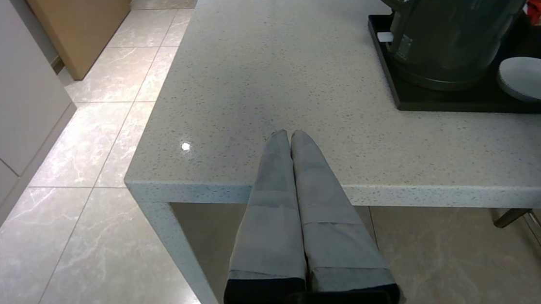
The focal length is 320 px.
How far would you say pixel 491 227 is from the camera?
126.3cm

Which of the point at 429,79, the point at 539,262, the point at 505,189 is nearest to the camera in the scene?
the point at 505,189

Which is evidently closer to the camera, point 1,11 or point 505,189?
point 505,189

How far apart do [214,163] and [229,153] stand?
2.3 cm

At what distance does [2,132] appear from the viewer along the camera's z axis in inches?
53.47

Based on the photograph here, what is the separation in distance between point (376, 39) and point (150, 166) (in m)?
0.400

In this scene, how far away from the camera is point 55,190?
147.3cm

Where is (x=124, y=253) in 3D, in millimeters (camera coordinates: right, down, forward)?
(-591, 413, 1248)

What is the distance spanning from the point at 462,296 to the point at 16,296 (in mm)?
1629

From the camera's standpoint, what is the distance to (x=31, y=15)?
177.8 centimetres

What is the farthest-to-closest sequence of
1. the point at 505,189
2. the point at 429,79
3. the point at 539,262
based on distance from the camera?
the point at 539,262
the point at 429,79
the point at 505,189

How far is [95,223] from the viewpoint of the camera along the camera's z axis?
1342 millimetres

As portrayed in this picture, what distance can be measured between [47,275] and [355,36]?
138.9cm

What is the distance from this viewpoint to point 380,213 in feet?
4.312

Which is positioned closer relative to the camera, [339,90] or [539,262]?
[339,90]

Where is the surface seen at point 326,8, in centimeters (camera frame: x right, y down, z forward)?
(11.1, -28.7, 63.3)

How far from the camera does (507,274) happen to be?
3.732ft

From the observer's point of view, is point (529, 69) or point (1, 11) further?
point (1, 11)

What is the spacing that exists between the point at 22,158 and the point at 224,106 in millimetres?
1532

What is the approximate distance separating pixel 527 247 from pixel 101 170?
1883 millimetres

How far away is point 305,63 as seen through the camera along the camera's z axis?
1.657 ft

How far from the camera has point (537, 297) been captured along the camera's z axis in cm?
108.4

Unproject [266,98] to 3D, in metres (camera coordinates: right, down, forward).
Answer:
(-0.005, -0.075, 0.446)
